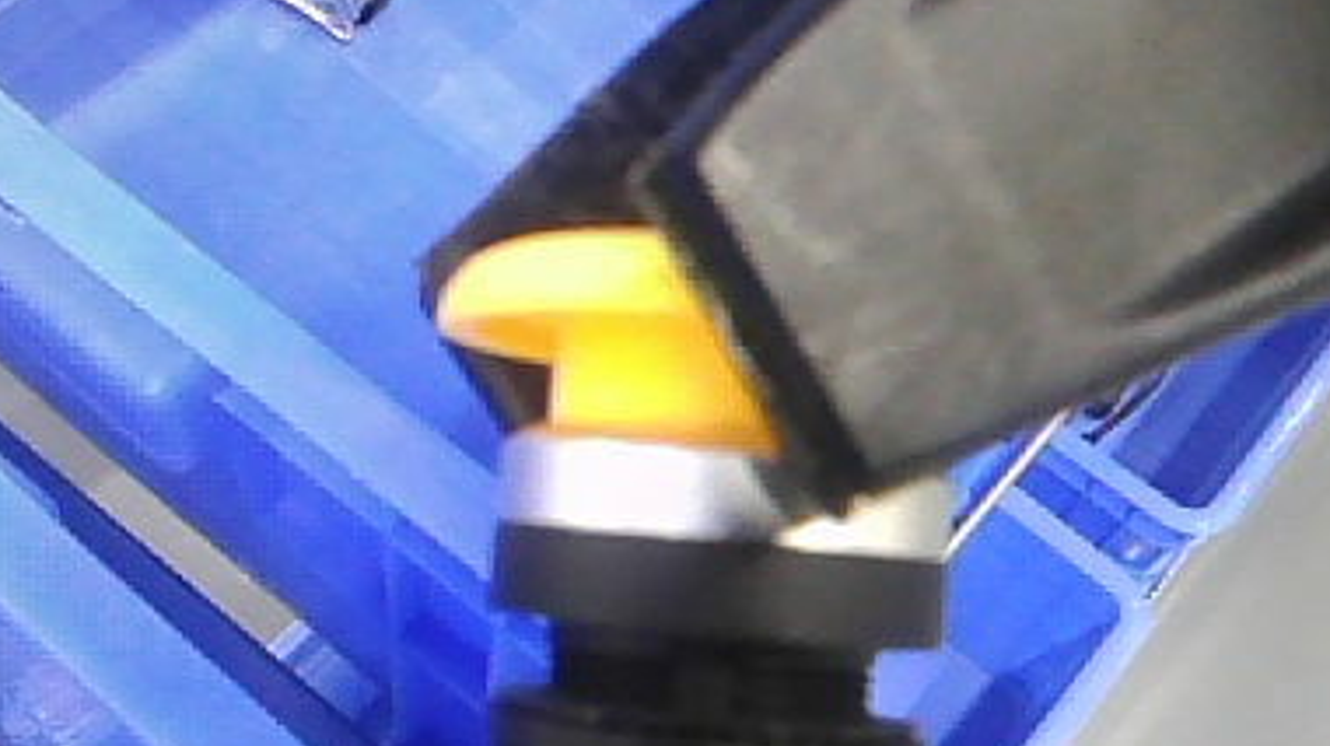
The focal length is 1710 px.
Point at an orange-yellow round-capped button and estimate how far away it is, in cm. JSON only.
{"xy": [593, 302], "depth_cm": 10.5}
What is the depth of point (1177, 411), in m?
1.208
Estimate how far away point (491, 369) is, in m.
0.118
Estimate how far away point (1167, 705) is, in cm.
133.0
